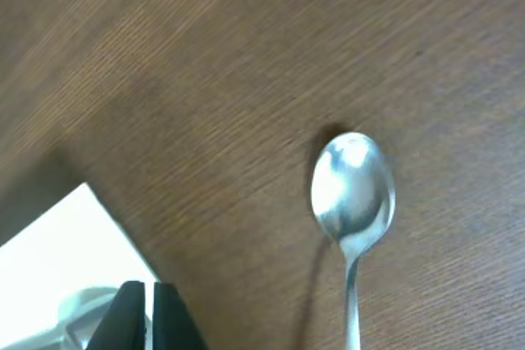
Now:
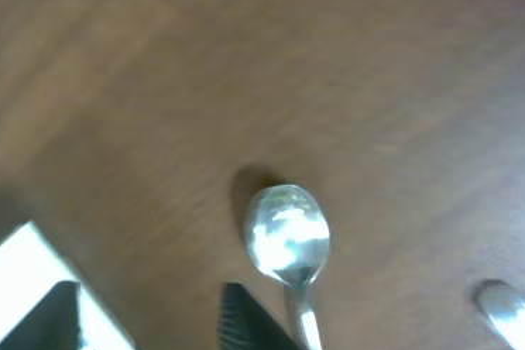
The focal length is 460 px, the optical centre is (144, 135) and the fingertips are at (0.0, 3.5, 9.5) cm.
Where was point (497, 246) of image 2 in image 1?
out of view
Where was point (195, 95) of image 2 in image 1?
[264, 60]
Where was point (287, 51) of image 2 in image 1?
[365, 17]
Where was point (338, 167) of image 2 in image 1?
[414, 144]
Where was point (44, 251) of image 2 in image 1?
[99, 212]
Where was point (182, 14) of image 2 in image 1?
out of view
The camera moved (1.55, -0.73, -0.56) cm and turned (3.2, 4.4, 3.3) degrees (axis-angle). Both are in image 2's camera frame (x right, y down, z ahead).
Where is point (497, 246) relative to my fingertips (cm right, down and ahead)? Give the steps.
Match in image 1: out of view, so can't triangulate
Depth: about 24.1 cm
Right of the camera: about 18.8 cm
Down from the camera: about 5.9 cm
Offset = (right, down, depth) - fingertips = (18.8, 5.9, 24.1) - (0.0, 3.5, 9.5) = (18.8, 2.4, 14.6) cm
Between the fingers? no
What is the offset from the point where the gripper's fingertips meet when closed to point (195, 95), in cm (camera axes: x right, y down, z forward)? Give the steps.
Match in image 1: (264, 60)
Lens distortion: small
With the camera's turn undone = (264, 60) rotated by (-3.2, -4.4, -3.3) degrees = (223, 82)
Disparity in x = 223 - 195 = 28 px
Pixels from centre = 223 - 144 = 79 px
Depth = (focal length * move right - pixels from centre * move ahead) / disparity = (460 * 1.55 - 79 * (-0.56)) / 28 = (713 - (-44.24)) / 28 = 757.24 / 28 = 27.0 cm
Right of the camera = (x - centre x) * depth / focal length = (195 - 144) * 27.0 / 460 = 3.0 cm
Down from the camera = (y - centre y) * depth / focal length = (95 - 135) * 27.0 / 460 = -2.3 cm
Offset = (right, down, depth) - fingertips = (3.0, -2.3, 27.0) - (0.0, 3.5, 9.5) = (3.0, -5.8, 17.5) cm
Between the fingers? no
